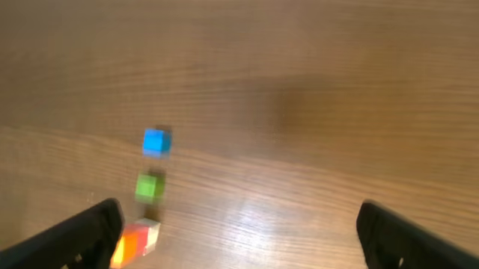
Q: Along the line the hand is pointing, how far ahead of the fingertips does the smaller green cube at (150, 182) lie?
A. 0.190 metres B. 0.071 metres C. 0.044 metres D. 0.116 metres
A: A
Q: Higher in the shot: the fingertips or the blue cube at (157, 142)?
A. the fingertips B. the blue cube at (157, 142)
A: B
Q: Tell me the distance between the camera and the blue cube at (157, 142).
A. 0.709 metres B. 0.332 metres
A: B
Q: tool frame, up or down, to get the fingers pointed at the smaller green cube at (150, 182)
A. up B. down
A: B
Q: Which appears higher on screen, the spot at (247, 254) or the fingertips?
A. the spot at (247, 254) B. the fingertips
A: B
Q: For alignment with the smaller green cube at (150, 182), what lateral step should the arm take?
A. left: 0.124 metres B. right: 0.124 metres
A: A
